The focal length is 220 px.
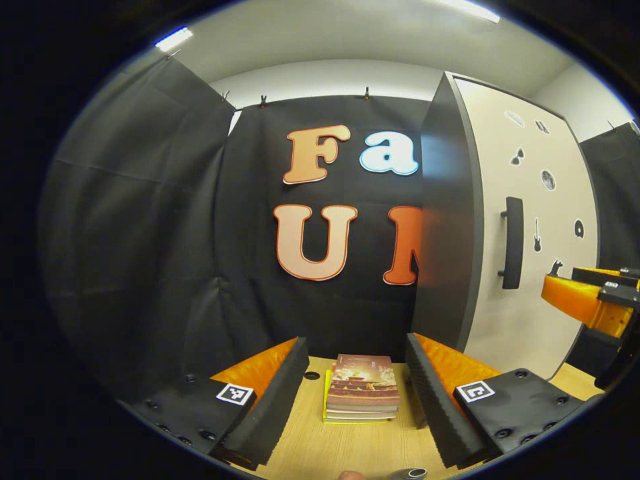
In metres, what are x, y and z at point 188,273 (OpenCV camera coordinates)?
(-0.520, 0.139, 0.711)

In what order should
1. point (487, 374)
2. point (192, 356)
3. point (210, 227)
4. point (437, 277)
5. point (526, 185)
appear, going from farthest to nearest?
point (210, 227) → point (192, 356) → point (437, 277) → point (526, 185) → point (487, 374)

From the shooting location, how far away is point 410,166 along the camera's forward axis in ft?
2.332

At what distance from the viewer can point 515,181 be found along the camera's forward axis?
0.218 metres

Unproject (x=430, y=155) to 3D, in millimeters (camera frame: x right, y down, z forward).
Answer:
(289, -264, 479)

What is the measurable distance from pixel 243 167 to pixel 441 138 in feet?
2.548

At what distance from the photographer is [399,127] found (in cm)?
73.0

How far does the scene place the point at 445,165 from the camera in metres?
0.363

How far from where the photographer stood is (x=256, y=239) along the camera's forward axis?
0.849 m

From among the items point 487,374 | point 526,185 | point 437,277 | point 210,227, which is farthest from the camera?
point 210,227

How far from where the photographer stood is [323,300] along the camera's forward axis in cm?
75.2

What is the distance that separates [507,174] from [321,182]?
2.086 ft

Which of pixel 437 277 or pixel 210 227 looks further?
pixel 210 227

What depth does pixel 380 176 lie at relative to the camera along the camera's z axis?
0.723 meters

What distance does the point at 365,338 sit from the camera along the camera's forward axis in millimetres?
701

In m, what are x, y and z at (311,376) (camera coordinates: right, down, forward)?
(-0.050, 0.532, 0.600)

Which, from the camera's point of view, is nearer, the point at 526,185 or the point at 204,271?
the point at 526,185

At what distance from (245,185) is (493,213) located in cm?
86.8

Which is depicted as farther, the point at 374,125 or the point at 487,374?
the point at 374,125

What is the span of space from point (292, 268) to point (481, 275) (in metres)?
0.647

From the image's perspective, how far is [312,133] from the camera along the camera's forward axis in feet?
2.647

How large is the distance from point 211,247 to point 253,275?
0.231 metres

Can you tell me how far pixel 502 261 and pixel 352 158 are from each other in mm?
677
